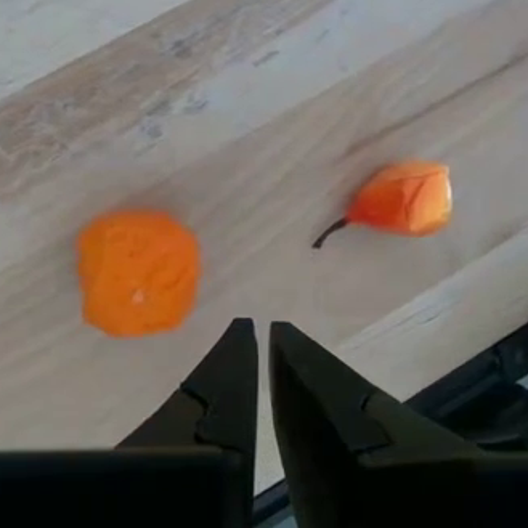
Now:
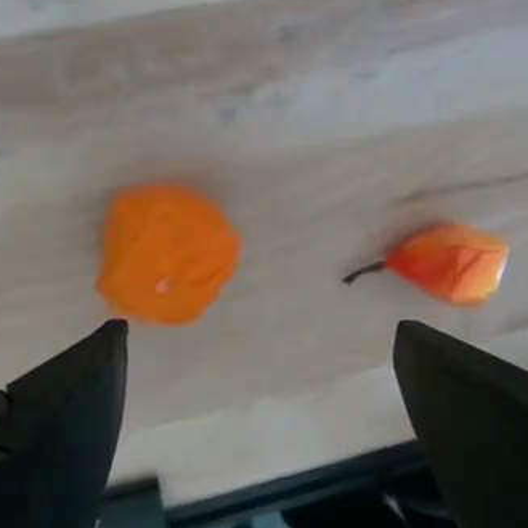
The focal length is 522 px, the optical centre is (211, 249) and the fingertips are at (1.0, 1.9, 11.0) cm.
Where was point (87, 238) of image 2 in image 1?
[65, 280]
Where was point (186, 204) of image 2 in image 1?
[138, 221]
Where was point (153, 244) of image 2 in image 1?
[116, 264]
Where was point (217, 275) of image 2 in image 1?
[185, 274]
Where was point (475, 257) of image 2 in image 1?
[419, 185]
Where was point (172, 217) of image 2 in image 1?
[124, 236]
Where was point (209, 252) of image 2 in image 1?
[169, 256]
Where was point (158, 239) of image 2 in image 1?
[117, 259]
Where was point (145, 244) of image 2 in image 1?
[109, 266]
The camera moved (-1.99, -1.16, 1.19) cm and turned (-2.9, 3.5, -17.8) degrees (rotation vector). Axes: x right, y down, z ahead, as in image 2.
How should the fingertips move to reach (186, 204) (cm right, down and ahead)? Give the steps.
In image 1: (138, 221)
Lens distortion: small
With the camera's turn undone = (138, 221) rotated by (2.9, -3.5, 17.8) degrees = (122, 168)
Disparity in x = 122 − 186 = -64 px
Pixels from centre = 122 − 211 = -89 px
Depth = (focal length × move right − pixels from centre × move ahead) ÷ disparity = (522 × (-1.99) − (-89) × 1.19) ÷ (-64) = (-1038.78 − (-105.91)) ÷ (-64) = -932.87 ÷ (-64) = 14.6 cm
Right of the camera = (x − centre x) × depth ÷ focal length = (186 − 211) × 14.6 ÷ 522 = -0.7 cm
Down from the camera = (y − centre y) × depth ÷ focal length = (204 − 249) × 14.6 ÷ 522 = -1.3 cm
From the fingertips = (right, down, depth) − fingertips = (-0.7, -1.3, 14.6) − (1.0, 1.9, 11.0) = (-1.7, -3.2, 3.6) cm
Between the fingers? no
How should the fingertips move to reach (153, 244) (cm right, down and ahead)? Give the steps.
In image 1: (116, 264)
Lens distortion: small
With the camera's turn undone = (116, 264) rotated by (2.9, -3.5, 17.8) degrees = (87, 203)
Disparity in x = 87 − 153 = -66 px
Pixels from centre = 87 − 211 = -124 px
Depth = (focal length × move right − pixels from centre × move ahead) ÷ disparity = (522 × (-1.99) − (-124) × 1.19) ÷ (-66) = (-1038.78 − (-147.56)) ÷ (-66) = -891.22 ÷ (-66) = 13.5 cm
Right of the camera = (x − centre x) × depth ÷ focal length = (153 − 211) × 13.5 ÷ 522 = -1.5 cm
Down from the camera = (y − centre y) × depth ÷ focal length = (244 − 249) × 13.5 ÷ 522 = -0.1 cm
From the fingertips = (right, down, depth) − fingertips = (-1.5, -0.1, 13.5) − (1.0, 1.9, 11.0) = (-2.5, -2.0, 2.5) cm
Between the fingers? no
